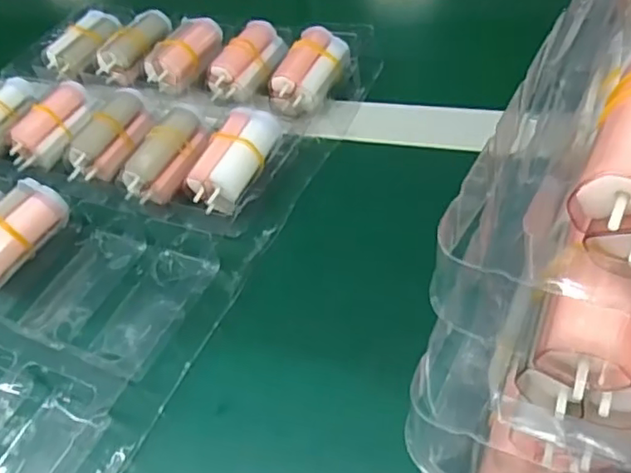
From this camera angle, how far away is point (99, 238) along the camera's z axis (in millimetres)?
364

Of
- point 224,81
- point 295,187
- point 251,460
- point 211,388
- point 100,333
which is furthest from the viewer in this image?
point 224,81

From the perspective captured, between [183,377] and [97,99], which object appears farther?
[97,99]

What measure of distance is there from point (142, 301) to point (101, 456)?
87 mm

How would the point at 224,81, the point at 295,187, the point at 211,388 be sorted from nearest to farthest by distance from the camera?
the point at 211,388, the point at 295,187, the point at 224,81

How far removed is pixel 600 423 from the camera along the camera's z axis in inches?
6.84

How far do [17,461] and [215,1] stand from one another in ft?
6.826

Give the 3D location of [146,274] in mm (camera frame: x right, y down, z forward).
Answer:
(-95, 21, 340)

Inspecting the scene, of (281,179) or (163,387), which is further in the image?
(281,179)

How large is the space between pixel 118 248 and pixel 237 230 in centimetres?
7.4

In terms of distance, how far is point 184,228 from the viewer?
0.353 metres

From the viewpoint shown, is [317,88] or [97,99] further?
[97,99]

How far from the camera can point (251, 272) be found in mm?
328

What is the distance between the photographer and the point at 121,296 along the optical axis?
1.090ft

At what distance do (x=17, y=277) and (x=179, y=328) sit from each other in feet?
0.359

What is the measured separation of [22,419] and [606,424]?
0.250 metres

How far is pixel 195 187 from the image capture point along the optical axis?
13.83 inches

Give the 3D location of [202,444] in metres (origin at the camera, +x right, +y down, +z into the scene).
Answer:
(-0.050, 0.091, 0.267)

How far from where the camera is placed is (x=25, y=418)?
28.7 centimetres

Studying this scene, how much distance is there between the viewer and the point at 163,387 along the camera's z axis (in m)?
0.288

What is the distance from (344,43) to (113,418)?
0.922ft

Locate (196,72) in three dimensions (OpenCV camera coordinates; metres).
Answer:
(-0.087, -0.120, 0.445)

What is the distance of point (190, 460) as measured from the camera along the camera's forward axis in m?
0.263
